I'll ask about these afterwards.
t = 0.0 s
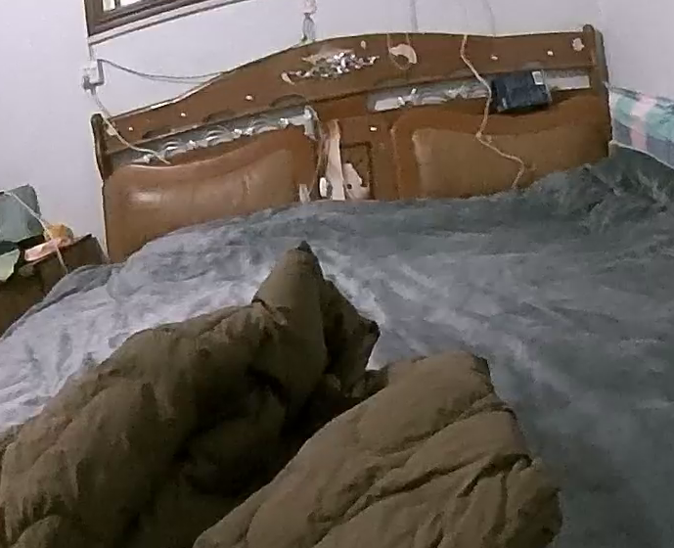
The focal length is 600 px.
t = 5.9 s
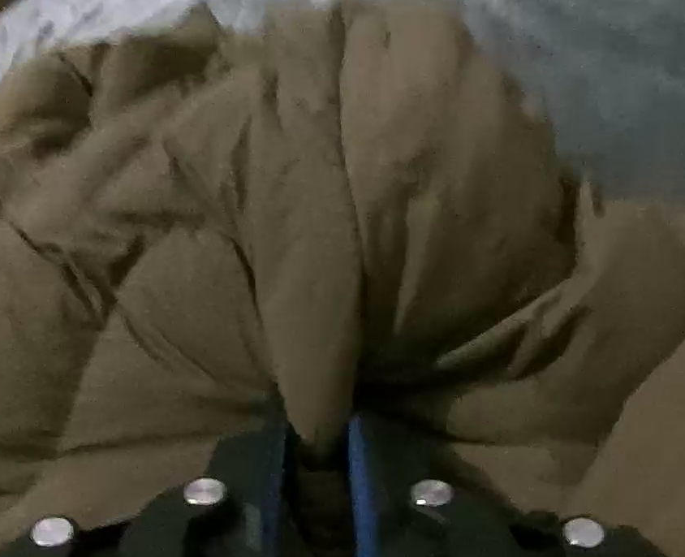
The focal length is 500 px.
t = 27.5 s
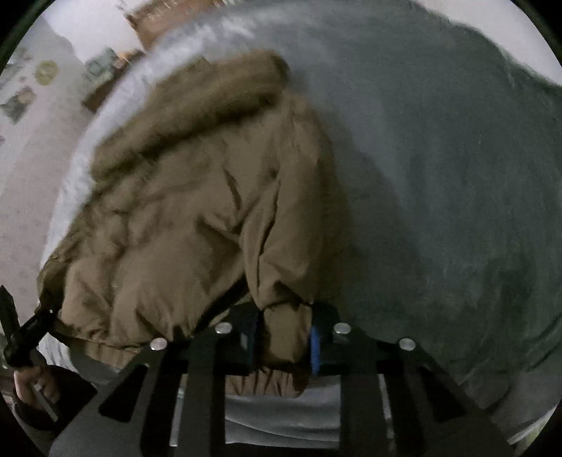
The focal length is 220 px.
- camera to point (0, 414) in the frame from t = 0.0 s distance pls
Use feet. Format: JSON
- {"result_ft": 3.0}
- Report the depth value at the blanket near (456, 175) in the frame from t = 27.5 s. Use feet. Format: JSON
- {"result_ft": 0.6}
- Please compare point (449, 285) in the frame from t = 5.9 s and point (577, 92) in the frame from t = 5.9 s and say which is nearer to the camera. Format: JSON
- {"result": "point (449, 285) in the frame from t = 5.9 s"}
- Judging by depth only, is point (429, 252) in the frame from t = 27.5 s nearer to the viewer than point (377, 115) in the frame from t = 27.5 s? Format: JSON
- {"result": true}
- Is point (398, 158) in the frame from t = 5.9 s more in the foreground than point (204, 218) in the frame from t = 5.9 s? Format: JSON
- {"result": true}
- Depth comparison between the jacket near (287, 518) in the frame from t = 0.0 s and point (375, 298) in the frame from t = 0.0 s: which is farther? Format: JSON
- {"result": "point (375, 298) in the frame from t = 0.0 s"}
